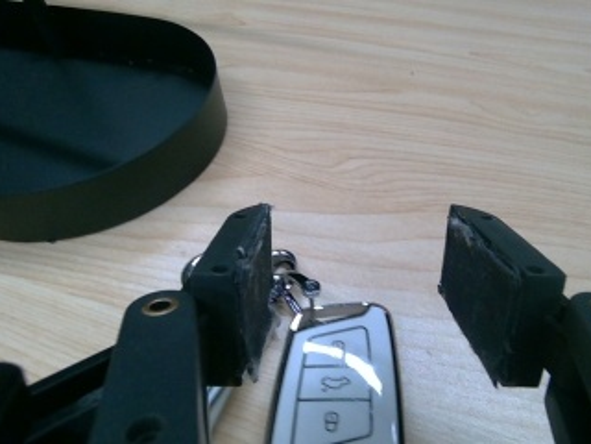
| the silver car key fob at (337, 389) depth estimate | 12 cm |
| the spot at (357, 108) depth estimate | 24 cm |
| the spot at (89, 378) depth estimate | 7 cm |
| the spot at (462, 180) depth estimate | 19 cm |
